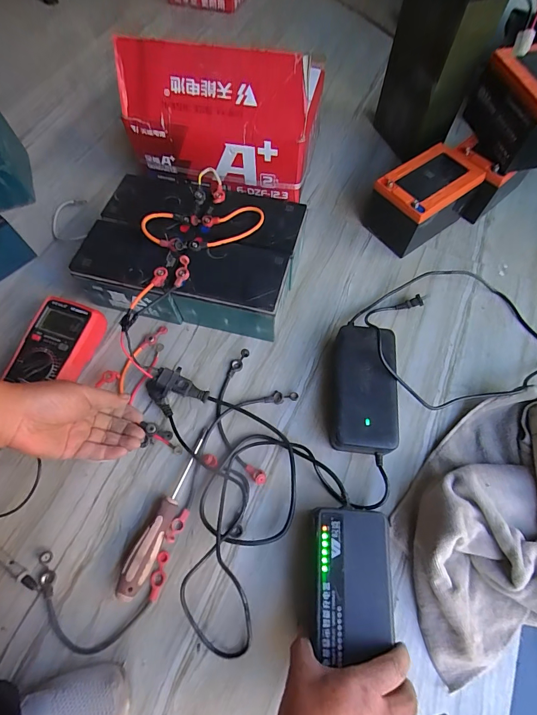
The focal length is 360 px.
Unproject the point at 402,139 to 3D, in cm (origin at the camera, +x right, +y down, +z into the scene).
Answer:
(26.3, -42.9, 70.2)

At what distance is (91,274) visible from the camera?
1.626 feet

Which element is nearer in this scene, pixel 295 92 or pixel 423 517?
pixel 423 517

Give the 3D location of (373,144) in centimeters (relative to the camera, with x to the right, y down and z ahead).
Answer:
(21.5, -43.5, 72.8)

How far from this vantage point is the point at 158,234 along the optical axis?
508mm

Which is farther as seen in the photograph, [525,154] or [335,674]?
[525,154]

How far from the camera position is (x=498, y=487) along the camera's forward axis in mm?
424

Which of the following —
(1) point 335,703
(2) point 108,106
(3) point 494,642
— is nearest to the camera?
(1) point 335,703

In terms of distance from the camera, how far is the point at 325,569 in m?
0.38

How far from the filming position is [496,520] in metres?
0.39

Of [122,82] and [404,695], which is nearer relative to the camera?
[404,695]

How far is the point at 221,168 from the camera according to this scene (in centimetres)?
60.4

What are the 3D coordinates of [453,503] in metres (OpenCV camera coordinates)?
(0.204, 0.161, 0.394)

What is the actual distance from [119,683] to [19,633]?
0.13 metres

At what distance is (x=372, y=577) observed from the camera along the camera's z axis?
37.6cm

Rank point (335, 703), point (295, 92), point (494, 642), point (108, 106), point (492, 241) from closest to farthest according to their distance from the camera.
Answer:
1. point (335, 703)
2. point (494, 642)
3. point (295, 92)
4. point (492, 241)
5. point (108, 106)

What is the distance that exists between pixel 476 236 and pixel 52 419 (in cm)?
69.6

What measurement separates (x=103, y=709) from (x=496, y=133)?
2.957 ft

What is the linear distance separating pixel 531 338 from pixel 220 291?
47.8cm

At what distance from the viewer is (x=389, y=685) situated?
0.32 meters

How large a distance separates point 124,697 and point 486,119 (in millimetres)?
913

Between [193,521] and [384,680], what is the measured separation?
24.7cm

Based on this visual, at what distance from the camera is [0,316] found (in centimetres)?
57.9
